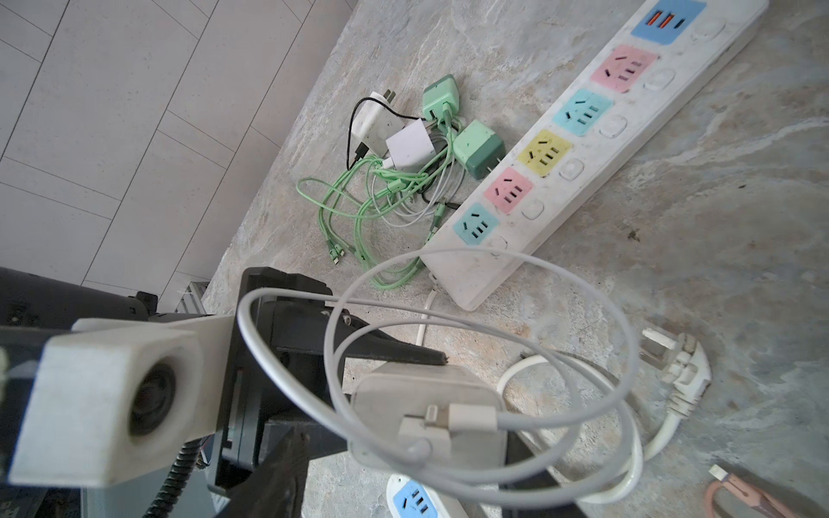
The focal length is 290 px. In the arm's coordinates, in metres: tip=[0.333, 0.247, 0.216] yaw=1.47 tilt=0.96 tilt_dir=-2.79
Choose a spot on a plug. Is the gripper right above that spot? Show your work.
Plug: at (683, 364)
Where the gripper would land: (517, 413)
Offset right in the image ≈ 0.112 m
Offset up in the image ≈ 0.030 m
Image right, in the arm's axes = (cos(yaw), sin(yaw)) = (cos(1.47), sin(1.47)) = (0.101, 0.995)
Image up, in the arm's axes = (-sin(yaw), cos(yaw)) = (-0.995, 0.101)
Move = offset right × image right + offset up × image up = 0.112 × (0.101, 0.995) + 0.030 × (-0.995, 0.101) = (-0.019, 0.114) m
Goal = tip + move = (0.333, 0.247) + (-0.019, 0.114) = (0.314, 0.361) m
Length of the move = √((-0.019)² + 0.114²) = 0.116 m
Lined up (within 0.02 m)? 0.116 ≥ 0.02, so no
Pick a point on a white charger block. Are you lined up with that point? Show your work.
White charger block: at (410, 144)
Where the gripper would land: (517, 413)
Offset right in the image ≈ -0.076 m
Offset up in the image ≈ 0.282 m
Image right, in the arm's axes = (cos(yaw), sin(yaw)) = (cos(1.47), sin(1.47)) = (0.101, 0.995)
Image up, in the arm's axes = (-sin(yaw), cos(yaw)) = (-0.995, 0.101)
Move = offset right × image right + offset up × image up = -0.076 × (0.101, 0.995) + 0.282 × (-0.995, 0.101) = (-0.288, -0.047) m
Goal = tip + move = (0.333, 0.247) + (-0.288, -0.047) = (0.045, 0.200) m
Length of the move = √((-0.288)² + (-0.047)²) = 0.292 m
Lined up (within 0.02 m)? 0.292 ≥ 0.02, so no
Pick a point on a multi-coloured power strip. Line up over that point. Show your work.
Multi-coloured power strip: at (678, 42)
Where the gripper would land: (517, 413)
Offset right in the image ≈ 0.163 m
Offset up in the image ≈ 0.255 m
Image right, in the arm's axes = (cos(yaw), sin(yaw)) = (cos(1.47), sin(1.47)) = (0.101, 0.995)
Image up, in the arm's axes = (-sin(yaw), cos(yaw)) = (-0.995, 0.101)
Move = offset right × image right + offset up × image up = 0.163 × (0.101, 0.995) + 0.255 × (-0.995, 0.101) = (-0.237, 0.188) m
Goal = tip + move = (0.333, 0.247) + (-0.237, 0.188) = (0.096, 0.435) m
Length of the move = √((-0.237)² + 0.188²) = 0.303 m
Lined up before the move (within 0.02 m)? 0.303 ≥ 0.02, so no
